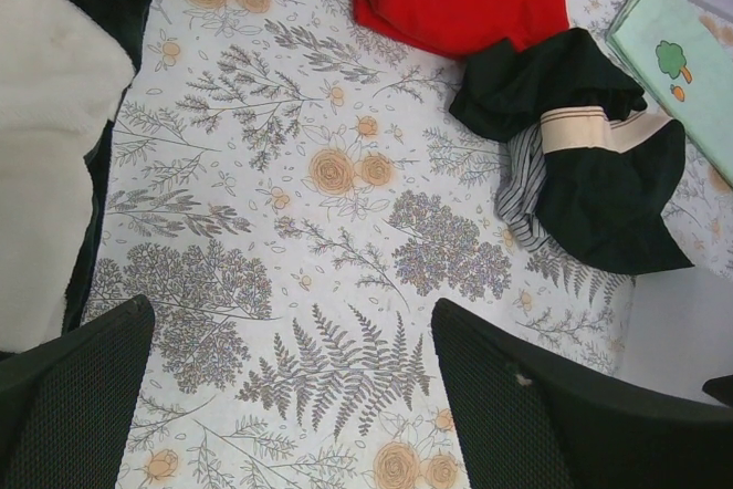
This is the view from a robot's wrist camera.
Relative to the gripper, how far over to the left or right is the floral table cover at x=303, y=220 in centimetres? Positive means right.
0.4

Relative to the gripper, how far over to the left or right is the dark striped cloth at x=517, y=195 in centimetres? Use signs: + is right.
19.8

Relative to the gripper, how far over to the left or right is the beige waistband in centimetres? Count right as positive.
23.1

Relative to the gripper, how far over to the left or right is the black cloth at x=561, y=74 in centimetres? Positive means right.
22.6

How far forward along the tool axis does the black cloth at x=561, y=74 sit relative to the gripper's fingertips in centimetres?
29.3

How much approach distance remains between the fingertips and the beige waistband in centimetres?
24.6

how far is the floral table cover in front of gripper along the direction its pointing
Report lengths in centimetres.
17.3

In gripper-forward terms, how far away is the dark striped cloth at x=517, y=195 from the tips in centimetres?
22.8

